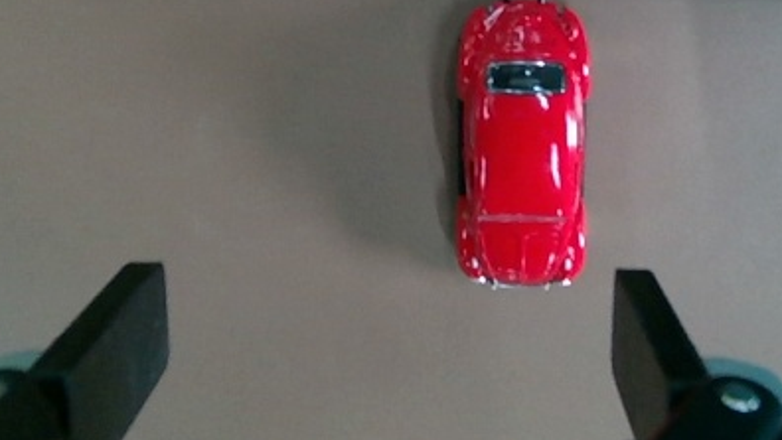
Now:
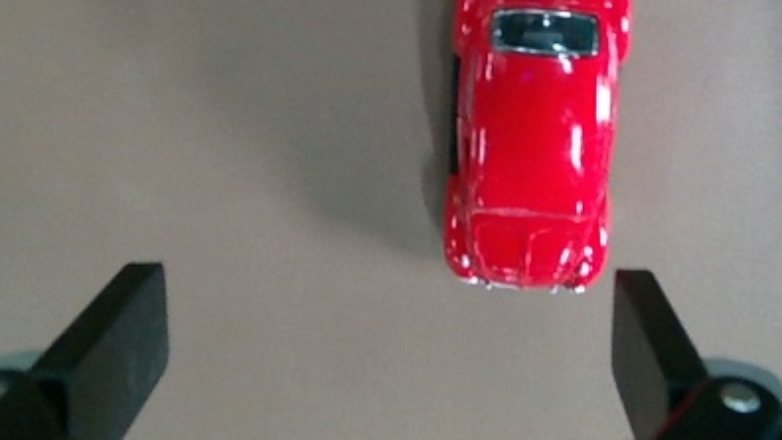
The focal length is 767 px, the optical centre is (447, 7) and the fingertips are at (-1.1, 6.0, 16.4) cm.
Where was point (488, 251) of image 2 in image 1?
[492, 254]
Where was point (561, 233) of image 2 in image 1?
[548, 235]
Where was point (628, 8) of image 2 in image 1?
[588, 58]
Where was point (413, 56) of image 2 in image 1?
[426, 104]
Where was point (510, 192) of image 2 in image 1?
[506, 204]
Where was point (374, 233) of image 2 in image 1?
[399, 249]
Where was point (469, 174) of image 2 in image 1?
[473, 192]
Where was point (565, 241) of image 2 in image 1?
[552, 242]
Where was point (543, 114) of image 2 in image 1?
[528, 141]
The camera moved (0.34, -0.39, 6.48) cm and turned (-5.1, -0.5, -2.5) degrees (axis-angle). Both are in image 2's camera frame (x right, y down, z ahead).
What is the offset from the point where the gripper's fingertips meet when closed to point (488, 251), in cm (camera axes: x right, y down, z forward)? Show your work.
In image 1: (492, 254)
Lens distortion: small
Corrected for the turn = (492, 254) rotated by (5.1, 0.5, 2.5) degrees = (488, 182)
Shift in y = 182 - 251 = -69 px
Pixels from centre = 182 - 7 = 175 px
Depth = (focal length * move down - pixels from centre * move ahead) / shift = (767 * (-0.39) - 175 * 6.48) / (-69) = (-299.13 - 1134) / (-69) = -1433.13 / (-69) = 20.8 cm
Right of the camera = (x - centre x) * depth / focal length = (488 - 447) * 20.8 / 767 = 1.1 cm
Down from the camera = (y - centre y) * depth / focal length = (251 - 7) * 20.8 / 767 = 6.6 cm
Offset = (right, down, depth) - fingertips = (1.1, 6.6, 20.8) - (-1.1, 6.0, 16.4) = (2.2, 0.6, 4.4) cm
Would the fingertips close on that exact spot? no
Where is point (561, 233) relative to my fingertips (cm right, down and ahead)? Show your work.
In image 1: (548, 235)
Lens distortion: small
Corrected for the turn = (548, 235) rotated by (5.1, 0.5, 2.5) degrees = (544, 167)
Shift in y = 167 - 233 = -66 px
Pixels from centre = 167 - 7 = 160 px
Depth = (focal length * move down - pixels from centre * move ahead) / shift = (767 * (-0.39) - 160 * 6.48) / (-66) = (-299.13 - 1036.8) / (-66) = -1335.93 / (-66) = 20.2 cm
Right of the camera = (x - centre x) * depth / focal length = (561 - 447) * 20.2 / 767 = 3.0 cm
Down from the camera = (y - centre y) * depth / focal length = (233 - 7) * 20.2 / 767 = 6.0 cm
Offset = (right, down, depth) - fingertips = (3.0, 6.0, 20.2) - (-1.1, 6.0, 16.4) = (4.1, 0.0, 3.8) cm
Would the fingertips close on that exact spot? no
